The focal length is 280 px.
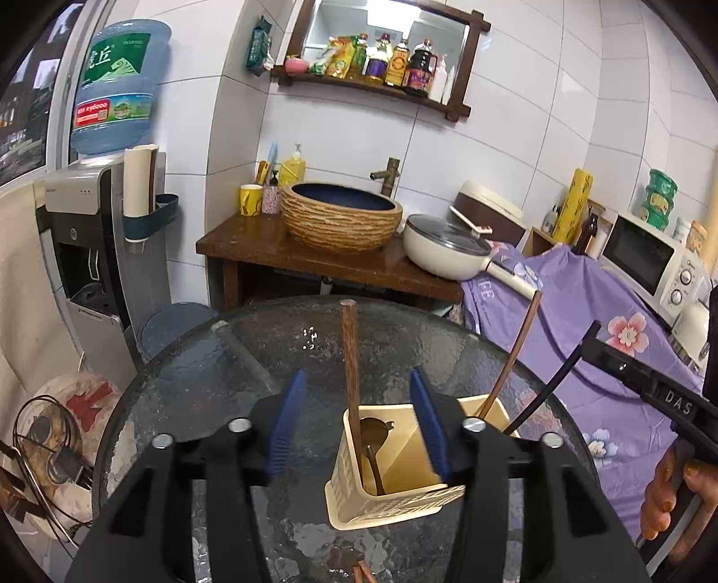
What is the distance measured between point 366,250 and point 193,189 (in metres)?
0.56

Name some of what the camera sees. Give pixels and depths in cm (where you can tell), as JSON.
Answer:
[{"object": "brown wooden spoon", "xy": [355, 389]}, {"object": "cream holder", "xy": [394, 502], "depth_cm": 14.7}]

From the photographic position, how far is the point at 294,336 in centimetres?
46.5

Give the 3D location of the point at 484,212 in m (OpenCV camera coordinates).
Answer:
(0.440, -0.309, 0.853)

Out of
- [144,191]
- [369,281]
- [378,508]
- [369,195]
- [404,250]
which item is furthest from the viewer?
[369,195]

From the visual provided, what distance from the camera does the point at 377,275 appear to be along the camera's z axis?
2.422ft

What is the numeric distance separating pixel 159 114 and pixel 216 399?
2.691 ft

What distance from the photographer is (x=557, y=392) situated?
60.4 centimetres

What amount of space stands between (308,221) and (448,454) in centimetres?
71.3

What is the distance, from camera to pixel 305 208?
2.269 ft

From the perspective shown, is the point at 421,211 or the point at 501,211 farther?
the point at 421,211

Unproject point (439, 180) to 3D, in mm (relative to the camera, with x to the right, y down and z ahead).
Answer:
(335, -501, 1027)

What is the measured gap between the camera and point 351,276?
738 mm

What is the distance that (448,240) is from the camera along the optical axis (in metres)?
0.71

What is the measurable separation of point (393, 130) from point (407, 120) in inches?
2.86

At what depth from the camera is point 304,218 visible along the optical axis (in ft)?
2.33

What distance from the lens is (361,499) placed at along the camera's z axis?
0.14m
